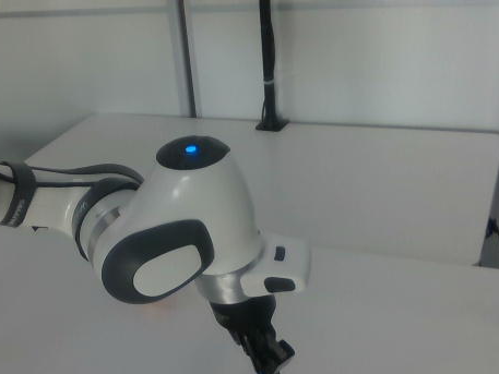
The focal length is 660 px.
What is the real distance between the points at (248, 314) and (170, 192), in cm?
19.1
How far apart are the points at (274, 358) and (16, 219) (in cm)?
32.4
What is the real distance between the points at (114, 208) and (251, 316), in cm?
20.4
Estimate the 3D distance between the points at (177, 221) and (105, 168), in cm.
13.2
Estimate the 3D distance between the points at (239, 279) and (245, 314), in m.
0.060
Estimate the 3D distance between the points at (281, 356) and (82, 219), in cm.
27.6
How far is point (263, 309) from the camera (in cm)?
74.1
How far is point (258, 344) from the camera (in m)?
0.778
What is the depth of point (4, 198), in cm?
65.0
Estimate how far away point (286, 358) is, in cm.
76.3
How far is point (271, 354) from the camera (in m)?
0.770
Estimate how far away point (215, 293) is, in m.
0.708
